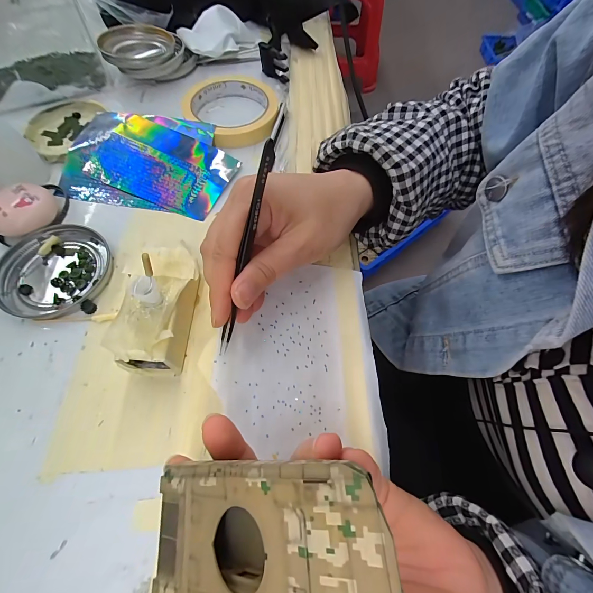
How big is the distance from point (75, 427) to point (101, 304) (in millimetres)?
83

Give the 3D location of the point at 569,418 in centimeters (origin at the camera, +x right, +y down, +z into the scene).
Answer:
(14.8, 6.6, 16.3)

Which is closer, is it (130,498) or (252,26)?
(130,498)

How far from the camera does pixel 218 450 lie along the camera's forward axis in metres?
0.134

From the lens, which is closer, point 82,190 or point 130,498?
point 130,498

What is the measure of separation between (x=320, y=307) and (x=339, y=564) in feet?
0.517

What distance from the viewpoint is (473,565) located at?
138 mm

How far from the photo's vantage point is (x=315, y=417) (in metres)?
0.191

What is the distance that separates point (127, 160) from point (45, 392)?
0.205 metres

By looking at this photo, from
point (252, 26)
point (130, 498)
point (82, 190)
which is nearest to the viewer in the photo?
point (130, 498)

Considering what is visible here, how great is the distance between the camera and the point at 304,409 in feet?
0.633

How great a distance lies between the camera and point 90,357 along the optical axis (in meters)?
0.204

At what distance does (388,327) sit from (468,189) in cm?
17.6

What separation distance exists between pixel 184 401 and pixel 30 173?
330 millimetres

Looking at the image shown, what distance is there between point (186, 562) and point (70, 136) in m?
0.369

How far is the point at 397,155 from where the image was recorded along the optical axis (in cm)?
20.8

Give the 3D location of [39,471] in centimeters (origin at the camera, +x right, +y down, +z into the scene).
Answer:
(-14.9, 10.1, 17.4)

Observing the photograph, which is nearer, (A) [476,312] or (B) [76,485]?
(B) [76,485]

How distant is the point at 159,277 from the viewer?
0.640 feet

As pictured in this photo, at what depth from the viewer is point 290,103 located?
333 millimetres

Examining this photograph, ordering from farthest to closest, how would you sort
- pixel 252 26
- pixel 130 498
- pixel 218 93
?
pixel 252 26 > pixel 218 93 > pixel 130 498

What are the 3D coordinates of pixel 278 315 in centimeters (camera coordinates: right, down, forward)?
(-1.3, 1.4, 22.2)

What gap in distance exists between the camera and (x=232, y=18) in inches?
14.54
